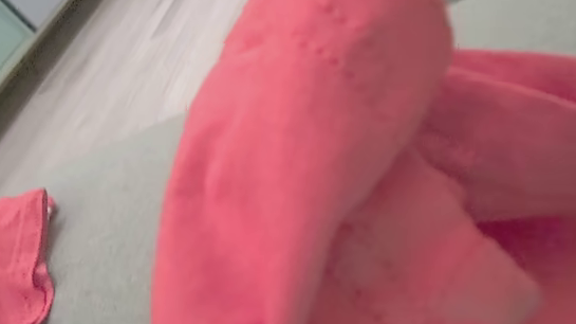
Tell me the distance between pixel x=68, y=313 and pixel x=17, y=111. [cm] 219.2 centimeters.
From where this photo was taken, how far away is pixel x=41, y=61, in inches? 101.0 inches.
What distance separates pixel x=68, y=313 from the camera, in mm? 310 millimeters.
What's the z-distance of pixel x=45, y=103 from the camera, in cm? 205.6 centimeters.
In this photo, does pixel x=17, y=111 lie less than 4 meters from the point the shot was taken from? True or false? True.
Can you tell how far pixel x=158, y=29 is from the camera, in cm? 186.9 centimeters.
